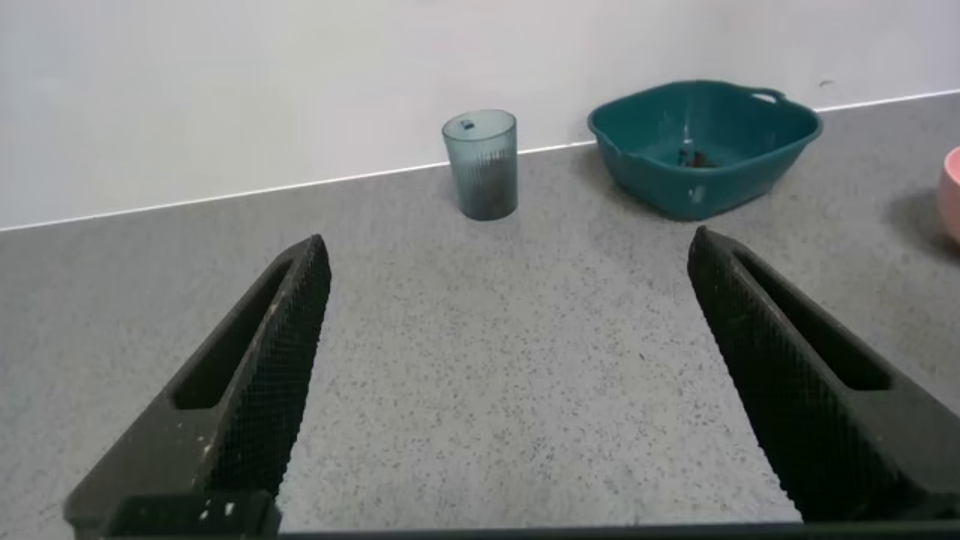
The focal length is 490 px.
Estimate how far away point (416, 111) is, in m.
0.676
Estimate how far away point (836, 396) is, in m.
0.075
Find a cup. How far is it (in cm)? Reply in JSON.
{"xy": [480, 164], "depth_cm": 53.2}
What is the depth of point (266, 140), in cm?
69.1
